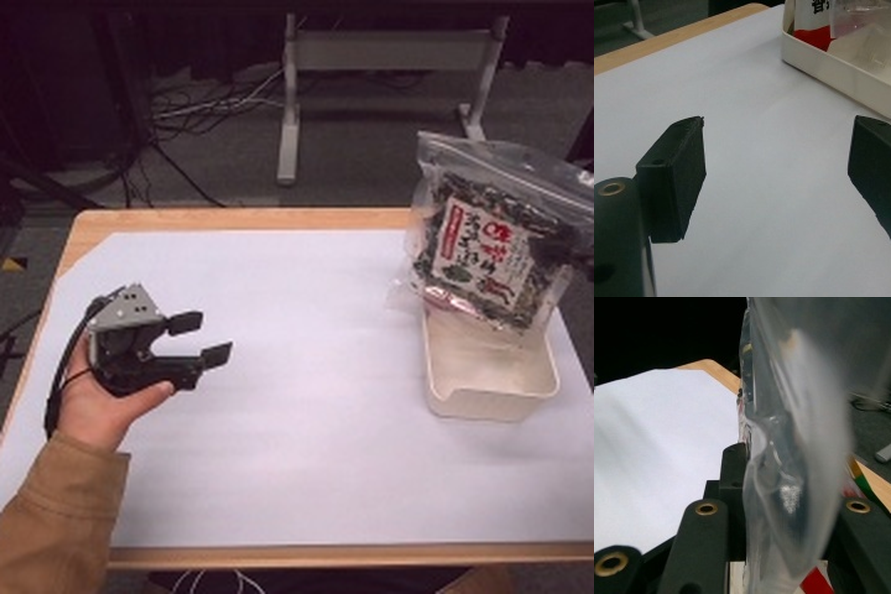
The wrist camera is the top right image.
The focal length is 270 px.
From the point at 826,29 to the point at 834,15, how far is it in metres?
0.02

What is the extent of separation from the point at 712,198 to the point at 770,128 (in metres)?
0.12

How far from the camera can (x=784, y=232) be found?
23.7cm

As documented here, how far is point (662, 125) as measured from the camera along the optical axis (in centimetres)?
31.6

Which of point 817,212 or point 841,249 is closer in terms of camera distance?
point 841,249

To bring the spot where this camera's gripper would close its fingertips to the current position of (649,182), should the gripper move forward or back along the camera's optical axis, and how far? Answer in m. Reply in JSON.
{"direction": "back", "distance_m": 0.031}

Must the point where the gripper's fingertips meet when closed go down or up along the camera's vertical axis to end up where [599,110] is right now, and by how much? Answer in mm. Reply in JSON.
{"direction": "up", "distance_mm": 40}

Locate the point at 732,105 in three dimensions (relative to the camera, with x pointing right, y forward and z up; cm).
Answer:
(-1.3, 34.9, 5.5)

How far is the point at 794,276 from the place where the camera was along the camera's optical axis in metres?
0.21

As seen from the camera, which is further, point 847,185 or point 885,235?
point 847,185

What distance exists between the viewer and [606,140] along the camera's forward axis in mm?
298

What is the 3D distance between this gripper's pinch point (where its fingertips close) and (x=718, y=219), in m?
0.15

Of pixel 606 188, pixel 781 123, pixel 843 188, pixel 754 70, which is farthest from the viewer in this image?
pixel 754 70

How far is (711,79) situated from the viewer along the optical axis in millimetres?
385

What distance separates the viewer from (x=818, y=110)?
353mm

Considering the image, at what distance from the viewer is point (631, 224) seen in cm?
6.2

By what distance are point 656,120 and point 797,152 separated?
168 millimetres

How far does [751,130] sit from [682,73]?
14.7cm

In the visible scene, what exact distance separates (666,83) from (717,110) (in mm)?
88

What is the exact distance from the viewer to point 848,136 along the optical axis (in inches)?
12.71

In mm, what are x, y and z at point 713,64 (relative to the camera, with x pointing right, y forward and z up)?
(-43, 412, 127)

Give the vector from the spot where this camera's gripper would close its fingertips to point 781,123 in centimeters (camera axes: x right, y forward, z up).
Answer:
(3.7, 22.6, 2.7)

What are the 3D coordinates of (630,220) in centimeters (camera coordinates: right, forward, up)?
(-2.6, 6.3, -1.7)

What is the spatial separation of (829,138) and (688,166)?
0.26m

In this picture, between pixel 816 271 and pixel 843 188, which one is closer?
pixel 816 271

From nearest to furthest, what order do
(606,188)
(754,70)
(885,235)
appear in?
(606,188) → (885,235) → (754,70)

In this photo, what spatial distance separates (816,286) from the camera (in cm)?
20.8
